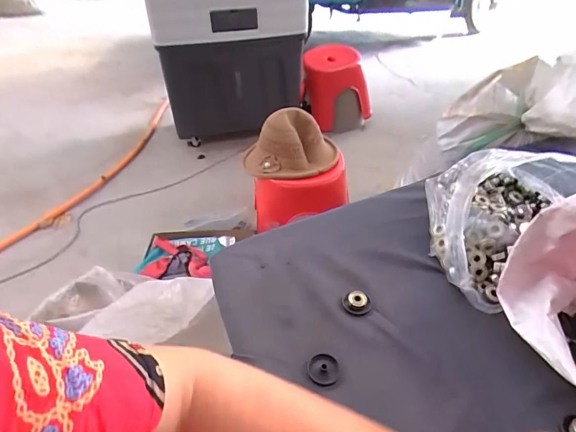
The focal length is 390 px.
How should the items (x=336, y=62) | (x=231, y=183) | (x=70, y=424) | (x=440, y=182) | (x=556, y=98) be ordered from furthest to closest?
(x=336, y=62), (x=231, y=183), (x=556, y=98), (x=440, y=182), (x=70, y=424)

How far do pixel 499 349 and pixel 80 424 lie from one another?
0.40 m

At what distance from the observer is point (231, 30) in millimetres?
1485

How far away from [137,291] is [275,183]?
53.4 cm

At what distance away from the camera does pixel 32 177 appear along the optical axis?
5.253ft

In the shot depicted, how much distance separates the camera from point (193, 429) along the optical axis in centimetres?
29.1

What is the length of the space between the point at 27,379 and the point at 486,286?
469 millimetres

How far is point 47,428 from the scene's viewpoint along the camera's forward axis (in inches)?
8.53

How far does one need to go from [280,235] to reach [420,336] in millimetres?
227

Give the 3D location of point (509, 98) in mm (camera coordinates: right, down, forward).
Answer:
(441, -234, 779)

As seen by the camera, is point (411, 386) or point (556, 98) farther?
point (556, 98)

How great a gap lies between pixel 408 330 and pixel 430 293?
0.234ft

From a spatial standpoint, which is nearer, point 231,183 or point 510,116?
point 510,116

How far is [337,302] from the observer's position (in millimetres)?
471

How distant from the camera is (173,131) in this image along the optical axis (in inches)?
65.37

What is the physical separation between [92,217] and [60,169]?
1.060 ft

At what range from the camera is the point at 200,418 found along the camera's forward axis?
289mm

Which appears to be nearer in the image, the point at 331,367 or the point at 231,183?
the point at 331,367

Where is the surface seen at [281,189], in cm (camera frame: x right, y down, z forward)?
(-1.8, -7.2, 107.2)

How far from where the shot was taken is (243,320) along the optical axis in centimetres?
44.5

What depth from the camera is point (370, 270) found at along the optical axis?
0.51m

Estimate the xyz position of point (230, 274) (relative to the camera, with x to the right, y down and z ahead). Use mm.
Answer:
(-73, 74, 496)

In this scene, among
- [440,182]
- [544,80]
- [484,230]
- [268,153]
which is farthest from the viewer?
[268,153]
